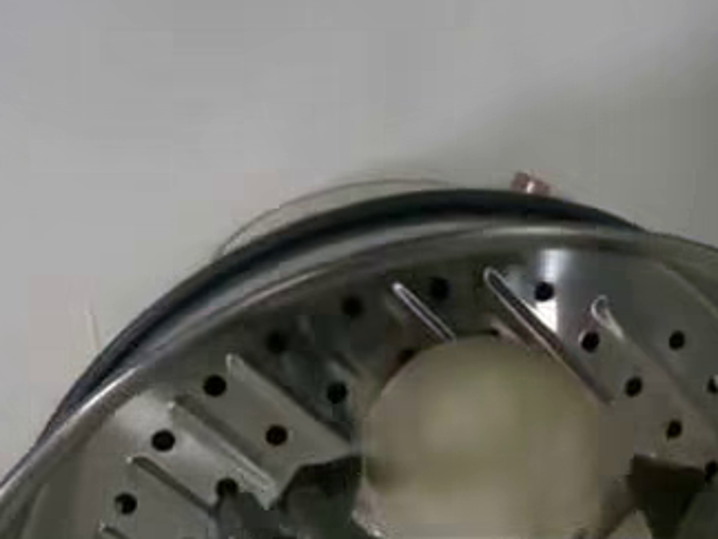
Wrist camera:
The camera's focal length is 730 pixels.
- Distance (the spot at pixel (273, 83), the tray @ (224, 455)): 19.2 cm
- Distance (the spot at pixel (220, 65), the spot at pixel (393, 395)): 18.8 cm
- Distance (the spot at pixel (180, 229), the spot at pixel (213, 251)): 1.8 cm
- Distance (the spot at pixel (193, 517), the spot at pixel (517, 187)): 22.8 cm
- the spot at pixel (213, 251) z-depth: 36.5 cm
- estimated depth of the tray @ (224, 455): 22.9 cm
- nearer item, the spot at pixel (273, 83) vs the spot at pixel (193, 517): the spot at pixel (193, 517)
